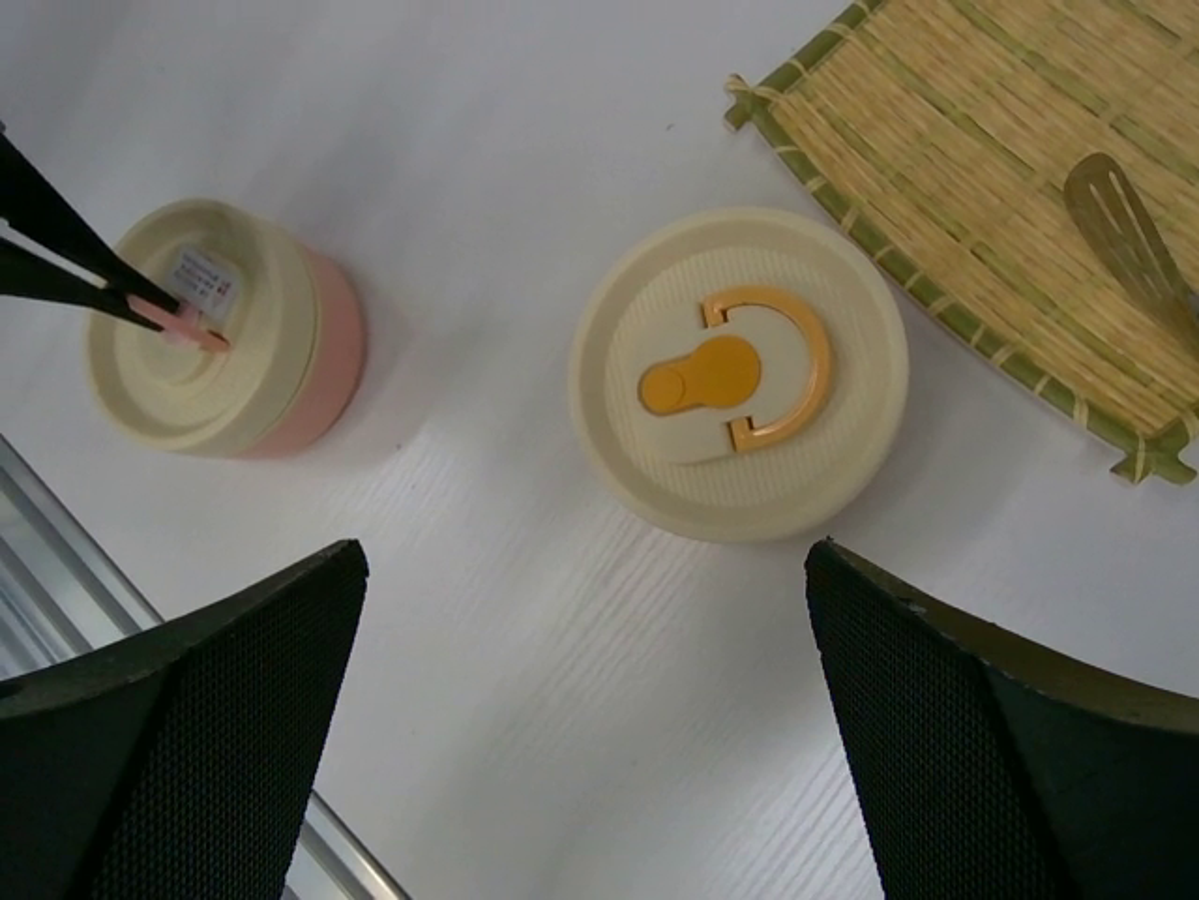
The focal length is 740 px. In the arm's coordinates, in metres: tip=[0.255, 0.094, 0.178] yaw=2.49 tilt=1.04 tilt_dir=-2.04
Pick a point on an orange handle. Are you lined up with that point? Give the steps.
Orange handle: pixel (819, 370)
Going straight down, the gripper lands at: (699, 560)
Gap right in the picture ≈ 0.050 m
Gap up in the picture ≈ 0.060 m
Picture right, in the arm's axes = (cos(yaw), sin(yaw)) = (cos(2.49), sin(2.49)) = (-0.795, 0.606)
Picture up, in the arm's axes = (-sin(yaw), cos(yaw)) = (-0.606, -0.795)
Move = gap right * picture right + gap up * picture up = 0.050 * (-0.795, 0.606) + 0.060 * (-0.606, -0.795) = (-0.076, -0.017) m
Goal = tip + move = (0.255, 0.094) + (-0.076, -0.017) = (0.179, 0.077) m
Distance to move = sqrt((-0.076)^2 + (-0.017)^2) = 0.078 m
Lined up (within 0.02 m)? 0.078 >= 0.02, so no
